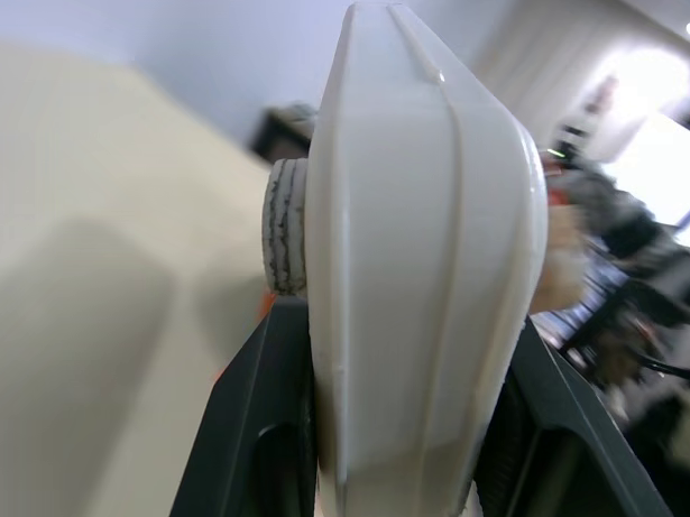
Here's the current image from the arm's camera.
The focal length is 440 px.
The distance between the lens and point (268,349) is 0.066 m.
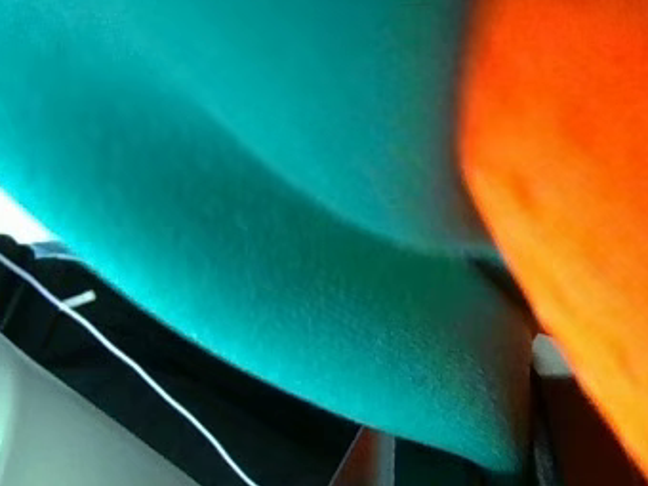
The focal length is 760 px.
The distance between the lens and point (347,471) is 0.065 m.
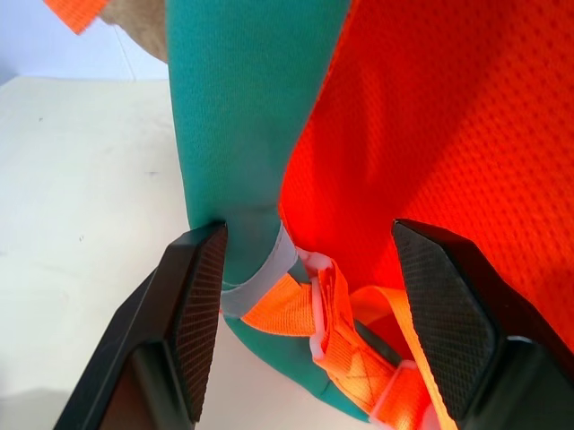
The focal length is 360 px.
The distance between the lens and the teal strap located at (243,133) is 0.084 m.
